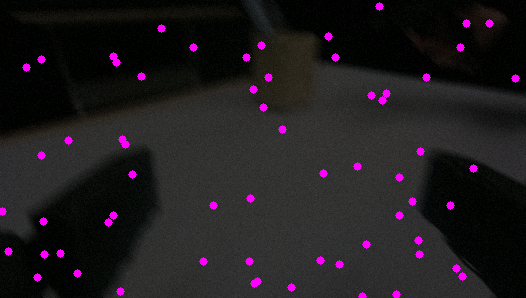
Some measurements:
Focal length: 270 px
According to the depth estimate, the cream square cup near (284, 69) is 40.0 cm from the camera.
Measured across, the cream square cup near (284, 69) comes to 9.7 cm.
